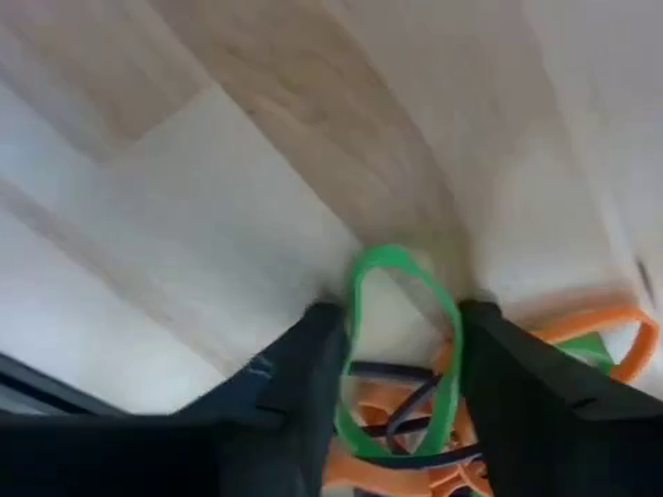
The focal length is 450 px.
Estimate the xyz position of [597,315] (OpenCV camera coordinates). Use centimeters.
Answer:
(6.5, 1.7, 10.6)

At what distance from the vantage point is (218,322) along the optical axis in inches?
4.70

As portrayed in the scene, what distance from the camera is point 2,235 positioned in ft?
0.334

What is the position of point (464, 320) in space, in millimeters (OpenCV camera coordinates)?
(29, 16, 97)

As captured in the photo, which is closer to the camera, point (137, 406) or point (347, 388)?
point (347, 388)

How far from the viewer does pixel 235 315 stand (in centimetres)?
11.7

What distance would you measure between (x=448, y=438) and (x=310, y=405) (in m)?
0.060

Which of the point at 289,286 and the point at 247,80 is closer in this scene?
the point at 247,80

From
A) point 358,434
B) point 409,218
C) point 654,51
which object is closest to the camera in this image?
point 654,51

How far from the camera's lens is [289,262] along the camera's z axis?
10.3cm

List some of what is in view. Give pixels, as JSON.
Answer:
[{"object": "green rubber band", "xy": [399, 344]}]

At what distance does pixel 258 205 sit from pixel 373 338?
0.149 ft

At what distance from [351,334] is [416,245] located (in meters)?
0.029

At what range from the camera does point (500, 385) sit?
0.078 meters

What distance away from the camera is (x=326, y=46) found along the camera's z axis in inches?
2.78

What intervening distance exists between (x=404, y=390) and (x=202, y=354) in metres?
0.057

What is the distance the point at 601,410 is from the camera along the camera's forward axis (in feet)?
0.185

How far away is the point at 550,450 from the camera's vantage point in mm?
62
